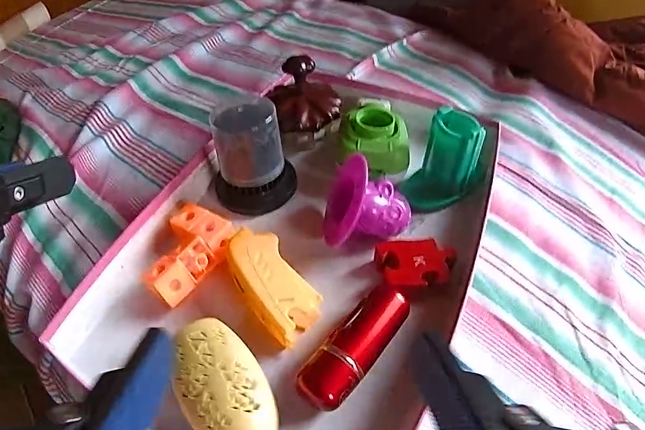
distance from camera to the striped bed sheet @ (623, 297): 21 cm
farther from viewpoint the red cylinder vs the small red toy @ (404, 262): the small red toy
